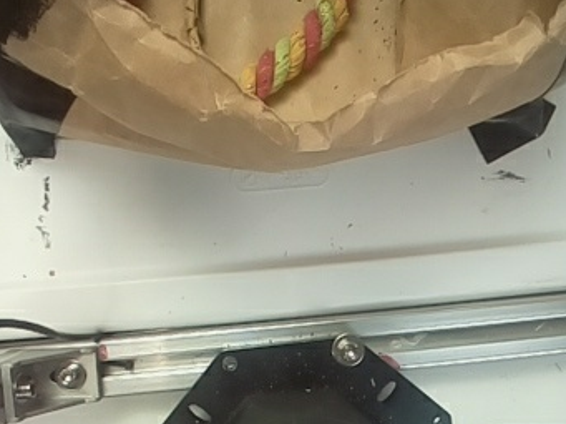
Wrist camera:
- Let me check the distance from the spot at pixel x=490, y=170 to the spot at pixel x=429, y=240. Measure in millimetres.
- 48 millimetres
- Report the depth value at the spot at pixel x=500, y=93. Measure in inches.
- 7.1 inches
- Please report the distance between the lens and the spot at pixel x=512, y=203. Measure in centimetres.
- 29.3 centimetres
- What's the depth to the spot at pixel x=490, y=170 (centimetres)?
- 29.4 centimetres
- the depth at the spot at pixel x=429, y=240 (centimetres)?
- 29.0 centimetres
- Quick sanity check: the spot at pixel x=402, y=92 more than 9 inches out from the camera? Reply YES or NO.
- NO
